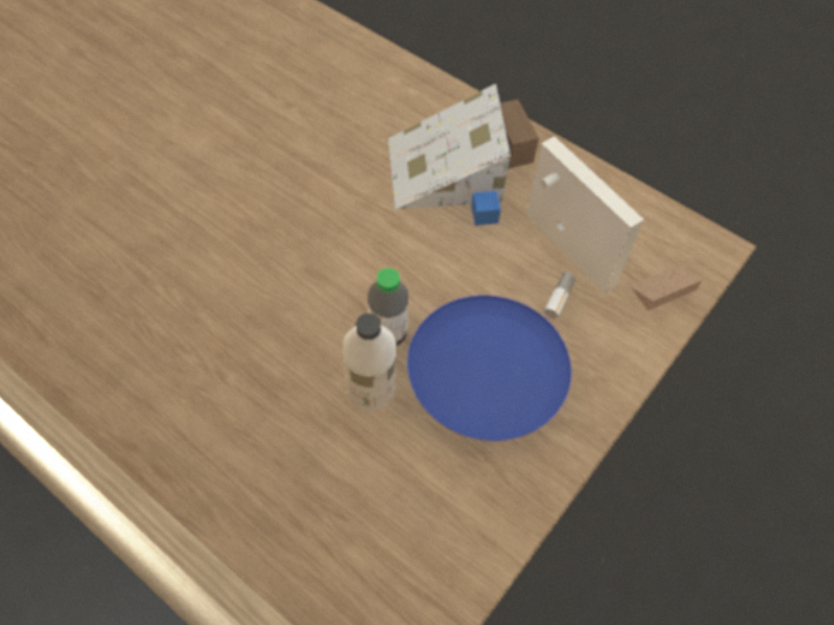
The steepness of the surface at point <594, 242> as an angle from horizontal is 90 degrees.
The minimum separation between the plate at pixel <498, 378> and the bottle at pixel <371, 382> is 2 cm.
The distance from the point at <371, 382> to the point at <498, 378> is 19 cm.
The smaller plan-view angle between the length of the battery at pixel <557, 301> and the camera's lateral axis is 64 degrees.
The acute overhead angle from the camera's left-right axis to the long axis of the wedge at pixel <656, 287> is 26 degrees.
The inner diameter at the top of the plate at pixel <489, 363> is 22 cm.
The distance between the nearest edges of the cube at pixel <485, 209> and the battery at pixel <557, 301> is 13 cm.
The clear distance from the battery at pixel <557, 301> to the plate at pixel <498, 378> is 2 cm.
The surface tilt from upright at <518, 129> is 90 degrees.
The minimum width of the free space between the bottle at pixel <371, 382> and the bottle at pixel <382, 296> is 3 cm.
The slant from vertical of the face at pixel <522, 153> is 0 degrees.
